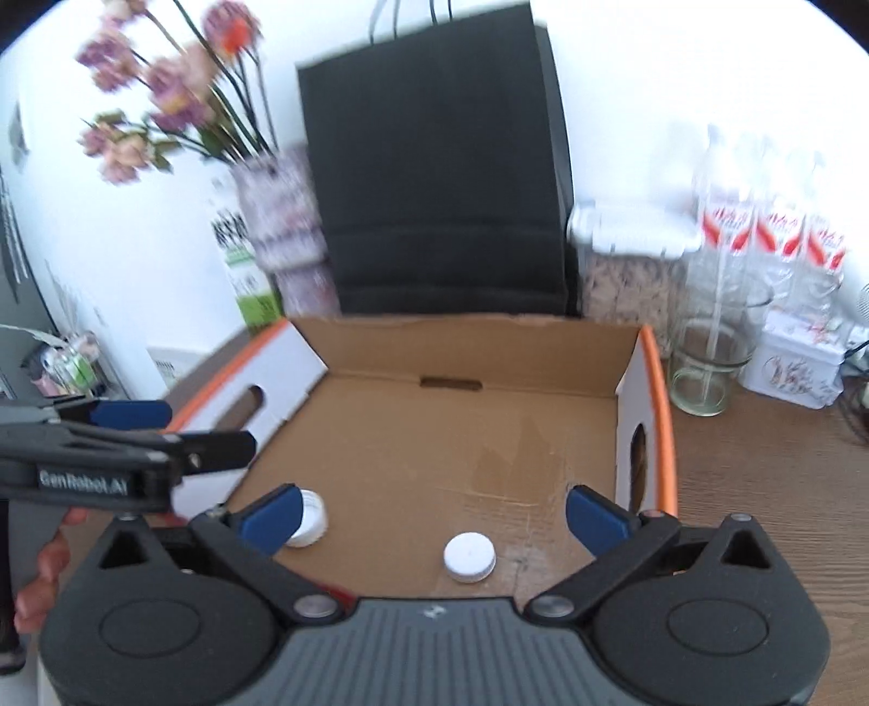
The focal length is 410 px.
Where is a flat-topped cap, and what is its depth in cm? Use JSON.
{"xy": [468, 557], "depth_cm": 21.6}
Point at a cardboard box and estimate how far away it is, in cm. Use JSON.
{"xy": [478, 451], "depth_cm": 29.6}
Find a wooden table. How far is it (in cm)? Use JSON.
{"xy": [772, 489], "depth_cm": 20.7}
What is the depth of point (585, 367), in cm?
30.9
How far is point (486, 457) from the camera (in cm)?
29.1
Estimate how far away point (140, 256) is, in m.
0.79
